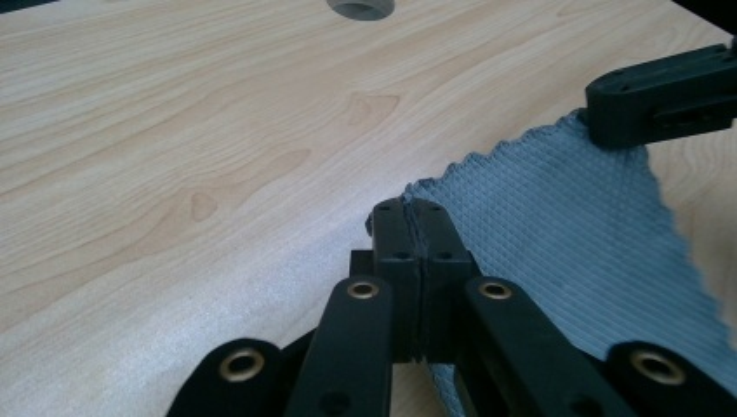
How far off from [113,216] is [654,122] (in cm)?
21.3

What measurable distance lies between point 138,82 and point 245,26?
7.6 cm

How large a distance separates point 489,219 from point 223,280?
0.108m

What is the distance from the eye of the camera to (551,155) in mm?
135

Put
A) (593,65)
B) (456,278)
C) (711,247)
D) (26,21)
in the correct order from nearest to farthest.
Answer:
(456,278) < (711,247) < (26,21) < (593,65)

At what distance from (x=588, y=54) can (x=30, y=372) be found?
35.6 centimetres

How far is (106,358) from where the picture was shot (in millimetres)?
135

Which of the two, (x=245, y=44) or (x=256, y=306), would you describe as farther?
(x=245, y=44)

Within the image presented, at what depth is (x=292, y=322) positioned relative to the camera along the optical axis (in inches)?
5.92

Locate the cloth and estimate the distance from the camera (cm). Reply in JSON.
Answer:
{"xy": [557, 235], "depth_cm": 12.9}

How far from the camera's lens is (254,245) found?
0.541 ft

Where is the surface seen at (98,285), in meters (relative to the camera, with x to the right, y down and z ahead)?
(-0.107, 0.030, 0.148)

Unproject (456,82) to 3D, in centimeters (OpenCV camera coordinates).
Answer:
(5.5, -8.0, 23.9)

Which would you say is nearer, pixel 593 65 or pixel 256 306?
pixel 256 306

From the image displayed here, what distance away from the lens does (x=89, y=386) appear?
0.427ft

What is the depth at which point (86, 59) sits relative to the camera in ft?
0.683

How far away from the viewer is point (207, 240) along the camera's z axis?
0.163 m

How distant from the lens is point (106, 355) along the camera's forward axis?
0.136 meters
